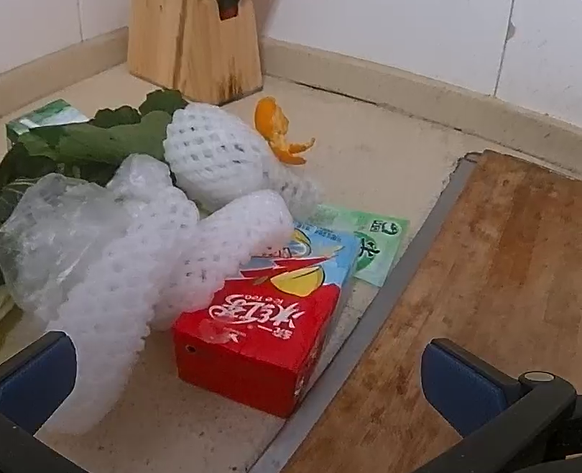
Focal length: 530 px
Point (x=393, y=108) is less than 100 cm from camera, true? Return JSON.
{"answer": true}
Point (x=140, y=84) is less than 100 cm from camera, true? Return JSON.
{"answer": true}
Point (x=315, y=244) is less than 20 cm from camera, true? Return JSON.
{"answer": false}
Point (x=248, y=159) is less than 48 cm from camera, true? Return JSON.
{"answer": true}
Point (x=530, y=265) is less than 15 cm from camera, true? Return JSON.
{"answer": false}
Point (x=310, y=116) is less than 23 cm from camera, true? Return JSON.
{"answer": false}
